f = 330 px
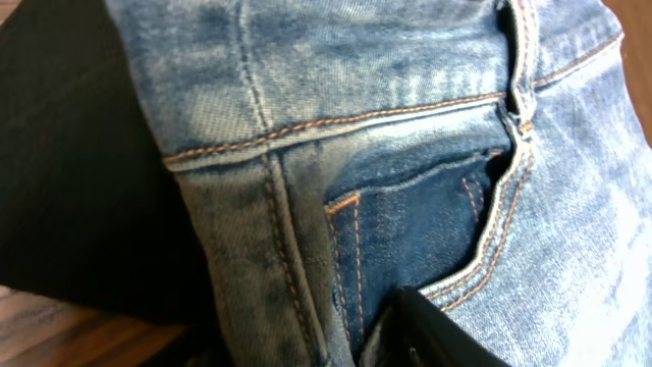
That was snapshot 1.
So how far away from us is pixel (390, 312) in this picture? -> About 82 millimeters
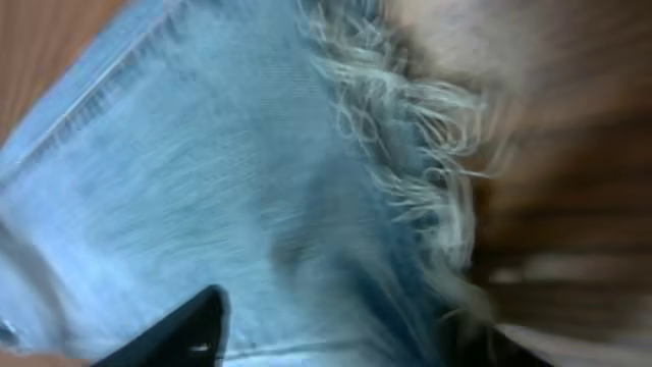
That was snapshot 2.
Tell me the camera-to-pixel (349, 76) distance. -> About 80 millimeters
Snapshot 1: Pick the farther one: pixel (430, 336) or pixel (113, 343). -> Pixel (113, 343)
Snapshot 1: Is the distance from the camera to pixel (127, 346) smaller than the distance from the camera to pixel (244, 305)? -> No
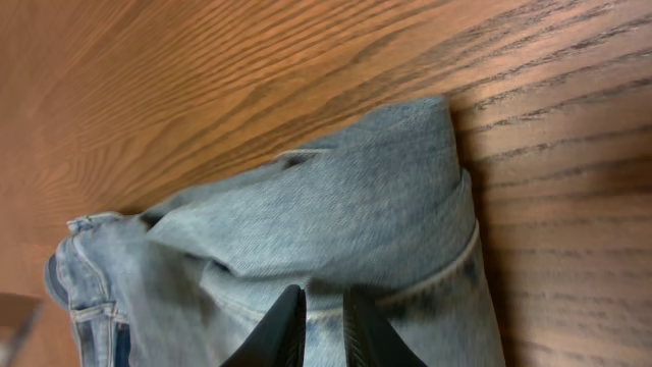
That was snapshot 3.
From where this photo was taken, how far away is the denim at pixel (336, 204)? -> About 115 millimeters
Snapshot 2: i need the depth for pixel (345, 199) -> About 89 millimeters
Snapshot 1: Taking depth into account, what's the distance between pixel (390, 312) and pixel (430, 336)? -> About 17 millimeters
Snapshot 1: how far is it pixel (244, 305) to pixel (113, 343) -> About 59 millimeters
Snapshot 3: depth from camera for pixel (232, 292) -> About 158 millimeters
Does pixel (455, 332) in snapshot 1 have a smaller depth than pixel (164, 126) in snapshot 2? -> Yes
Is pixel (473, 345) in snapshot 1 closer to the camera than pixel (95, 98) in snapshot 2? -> Yes
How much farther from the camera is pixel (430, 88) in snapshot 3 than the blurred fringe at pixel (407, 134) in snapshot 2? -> 54 millimeters
